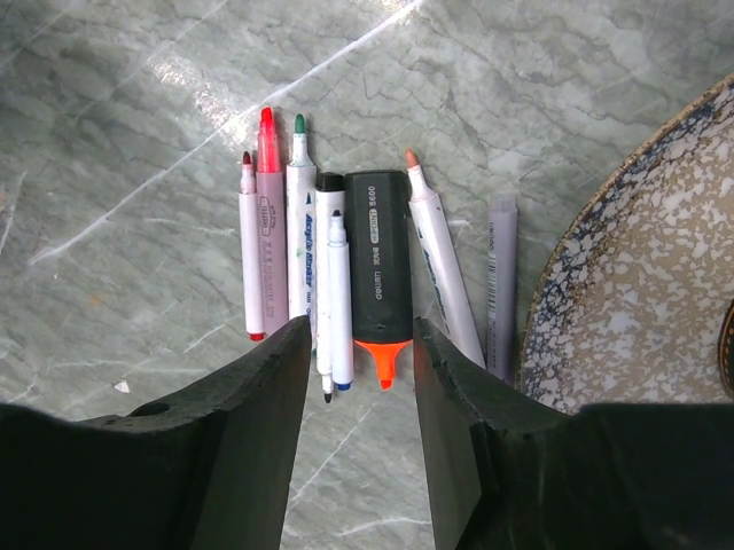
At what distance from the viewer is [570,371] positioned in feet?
0.63

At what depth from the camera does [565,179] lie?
178mm

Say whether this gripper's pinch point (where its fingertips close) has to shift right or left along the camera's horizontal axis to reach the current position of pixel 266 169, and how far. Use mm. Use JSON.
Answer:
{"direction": "left", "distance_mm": 40}

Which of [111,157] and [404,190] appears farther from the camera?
[111,157]

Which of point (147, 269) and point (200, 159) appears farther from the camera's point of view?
point (147, 269)

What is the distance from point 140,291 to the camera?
0.23 metres

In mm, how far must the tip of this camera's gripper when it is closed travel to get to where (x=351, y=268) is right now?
47

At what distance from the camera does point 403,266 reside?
189 millimetres

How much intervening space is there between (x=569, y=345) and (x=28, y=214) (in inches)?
10.44

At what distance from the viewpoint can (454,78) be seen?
0.17 metres

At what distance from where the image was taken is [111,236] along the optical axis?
221mm

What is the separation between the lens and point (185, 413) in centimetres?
7.2

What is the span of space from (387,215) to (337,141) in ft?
0.12

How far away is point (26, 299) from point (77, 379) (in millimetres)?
52

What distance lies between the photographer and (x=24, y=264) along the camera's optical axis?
0.771ft

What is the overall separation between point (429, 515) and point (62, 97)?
275 millimetres

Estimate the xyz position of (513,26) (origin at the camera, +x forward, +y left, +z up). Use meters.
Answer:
(0.164, -0.050, 0.090)

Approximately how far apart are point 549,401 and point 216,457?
0.533ft

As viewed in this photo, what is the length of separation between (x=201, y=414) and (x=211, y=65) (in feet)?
0.53

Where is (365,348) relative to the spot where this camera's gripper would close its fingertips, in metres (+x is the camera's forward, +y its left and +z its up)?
(0.068, 0.000, -0.018)

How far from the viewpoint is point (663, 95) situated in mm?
163

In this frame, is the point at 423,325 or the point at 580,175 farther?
the point at 580,175

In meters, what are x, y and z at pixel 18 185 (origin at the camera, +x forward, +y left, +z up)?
(0.220, 0.176, 0.043)

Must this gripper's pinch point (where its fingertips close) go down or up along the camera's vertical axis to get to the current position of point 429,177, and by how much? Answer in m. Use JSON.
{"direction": "up", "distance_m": 0.058}

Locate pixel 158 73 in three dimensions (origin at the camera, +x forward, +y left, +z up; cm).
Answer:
(19.1, 9.3, 8.5)

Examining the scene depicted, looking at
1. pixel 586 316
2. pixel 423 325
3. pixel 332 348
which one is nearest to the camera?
pixel 423 325

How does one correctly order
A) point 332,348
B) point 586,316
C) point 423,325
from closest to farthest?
point 423,325
point 586,316
point 332,348
